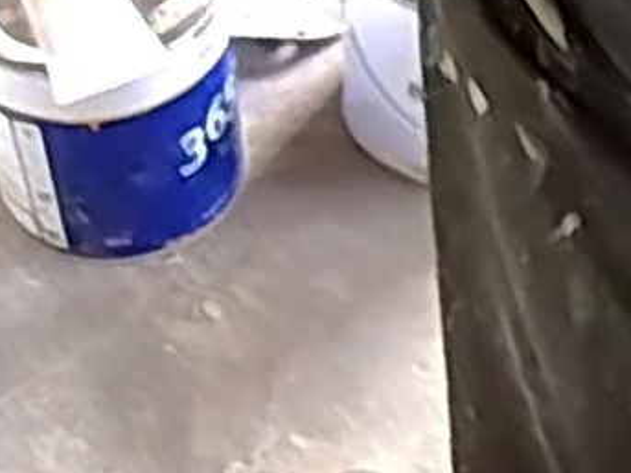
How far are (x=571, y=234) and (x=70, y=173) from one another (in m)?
0.425

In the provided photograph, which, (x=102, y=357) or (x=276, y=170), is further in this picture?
(x=276, y=170)

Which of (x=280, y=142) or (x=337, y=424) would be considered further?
(x=280, y=142)

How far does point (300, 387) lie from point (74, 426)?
0.124 metres

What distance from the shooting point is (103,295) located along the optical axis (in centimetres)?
82.3

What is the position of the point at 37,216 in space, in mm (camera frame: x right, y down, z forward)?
(-158, -11, 819)

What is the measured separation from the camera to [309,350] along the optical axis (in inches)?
31.04

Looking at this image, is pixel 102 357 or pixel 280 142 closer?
pixel 102 357

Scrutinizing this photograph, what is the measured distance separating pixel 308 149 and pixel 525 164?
48.3 cm

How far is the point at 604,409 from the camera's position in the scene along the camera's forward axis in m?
0.443

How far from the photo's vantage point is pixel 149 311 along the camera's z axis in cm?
81.1

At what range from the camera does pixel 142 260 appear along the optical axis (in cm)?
83.1

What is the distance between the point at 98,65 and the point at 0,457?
0.722 feet

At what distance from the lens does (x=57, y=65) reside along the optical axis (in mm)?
701

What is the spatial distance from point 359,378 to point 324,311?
0.054m

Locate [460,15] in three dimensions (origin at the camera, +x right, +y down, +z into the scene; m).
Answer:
(0.039, -0.060, 0.393)

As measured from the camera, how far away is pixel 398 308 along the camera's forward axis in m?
0.795

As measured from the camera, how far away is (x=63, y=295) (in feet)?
2.713

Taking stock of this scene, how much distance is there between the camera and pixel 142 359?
80.0 cm

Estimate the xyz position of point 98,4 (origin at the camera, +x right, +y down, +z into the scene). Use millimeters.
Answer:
(-110, -117, 723)

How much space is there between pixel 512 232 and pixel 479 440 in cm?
12.4
